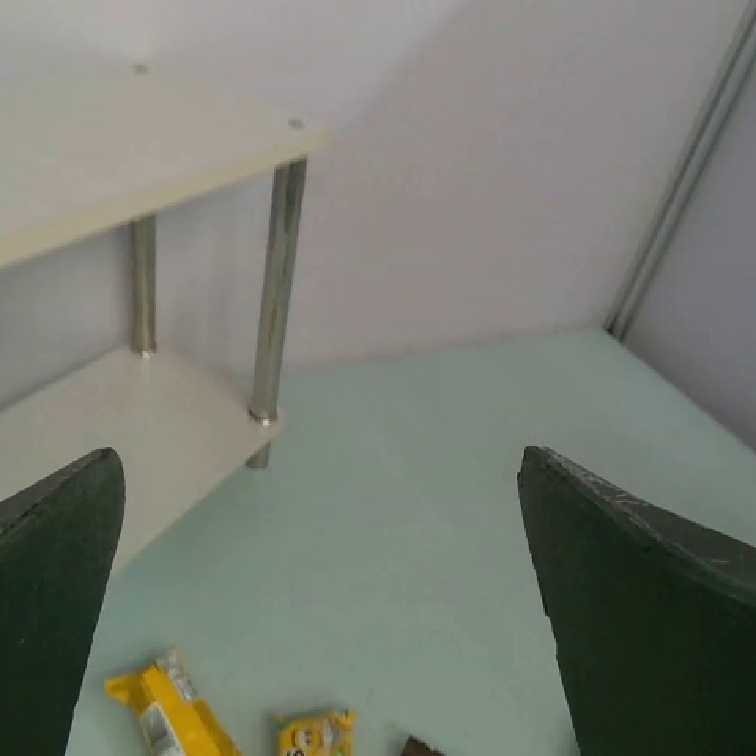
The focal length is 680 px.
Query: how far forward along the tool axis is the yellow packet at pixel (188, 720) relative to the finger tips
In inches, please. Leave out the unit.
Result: 1.3
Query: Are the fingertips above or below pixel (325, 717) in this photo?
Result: above
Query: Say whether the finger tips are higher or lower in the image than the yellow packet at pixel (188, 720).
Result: higher
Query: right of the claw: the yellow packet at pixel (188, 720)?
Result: nope
